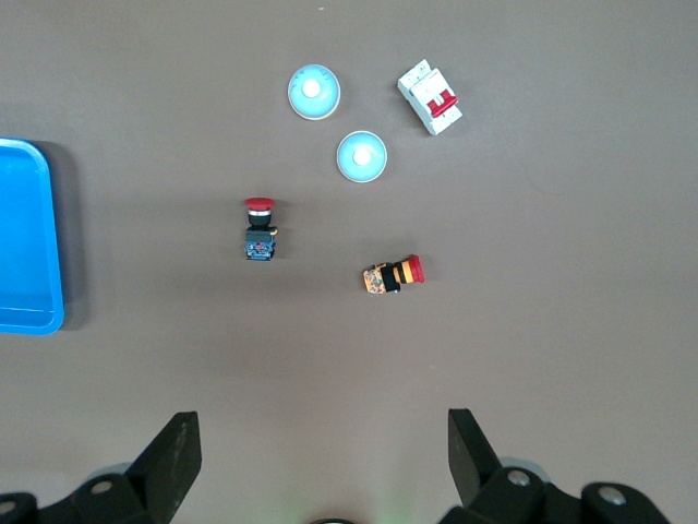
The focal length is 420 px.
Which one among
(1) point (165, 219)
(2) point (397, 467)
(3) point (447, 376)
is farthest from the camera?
(2) point (397, 467)

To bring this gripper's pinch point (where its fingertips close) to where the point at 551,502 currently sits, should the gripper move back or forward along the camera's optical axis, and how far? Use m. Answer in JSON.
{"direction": "back", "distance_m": 0.064}

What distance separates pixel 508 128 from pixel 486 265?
0.180 meters

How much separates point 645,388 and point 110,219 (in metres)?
0.801

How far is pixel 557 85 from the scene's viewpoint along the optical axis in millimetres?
516

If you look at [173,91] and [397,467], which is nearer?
[173,91]

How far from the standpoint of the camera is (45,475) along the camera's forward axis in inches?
26.69

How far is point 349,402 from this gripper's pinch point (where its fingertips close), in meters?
0.493

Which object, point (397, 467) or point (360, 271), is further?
point (397, 467)

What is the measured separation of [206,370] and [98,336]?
0.164m

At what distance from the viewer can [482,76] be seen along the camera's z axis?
51.5cm

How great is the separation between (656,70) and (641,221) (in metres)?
0.185

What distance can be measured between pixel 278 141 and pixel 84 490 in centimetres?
48.7

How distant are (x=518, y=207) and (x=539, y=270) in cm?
9.3

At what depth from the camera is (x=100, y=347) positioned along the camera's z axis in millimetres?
618

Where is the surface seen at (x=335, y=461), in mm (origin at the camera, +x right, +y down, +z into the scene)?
(-25, 310, 661)

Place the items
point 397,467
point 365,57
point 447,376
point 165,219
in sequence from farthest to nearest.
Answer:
point 397,467
point 447,376
point 165,219
point 365,57

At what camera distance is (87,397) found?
64.0 cm

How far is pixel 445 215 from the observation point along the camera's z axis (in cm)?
56.0

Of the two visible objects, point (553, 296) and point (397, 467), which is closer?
point (553, 296)

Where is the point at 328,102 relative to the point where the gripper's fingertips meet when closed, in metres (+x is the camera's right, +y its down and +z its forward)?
(-0.016, -0.251, 0.335)

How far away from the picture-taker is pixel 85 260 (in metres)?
0.584

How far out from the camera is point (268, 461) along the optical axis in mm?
663

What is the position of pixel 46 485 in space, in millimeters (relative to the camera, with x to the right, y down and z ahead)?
(-498, 361, 683)

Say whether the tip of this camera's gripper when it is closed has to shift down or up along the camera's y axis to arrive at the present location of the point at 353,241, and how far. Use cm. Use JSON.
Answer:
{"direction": "up", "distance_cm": 8.9}

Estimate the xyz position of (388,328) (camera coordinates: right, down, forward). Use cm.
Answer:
(5.3, 9.2, 60.2)

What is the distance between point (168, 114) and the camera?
0.533 metres
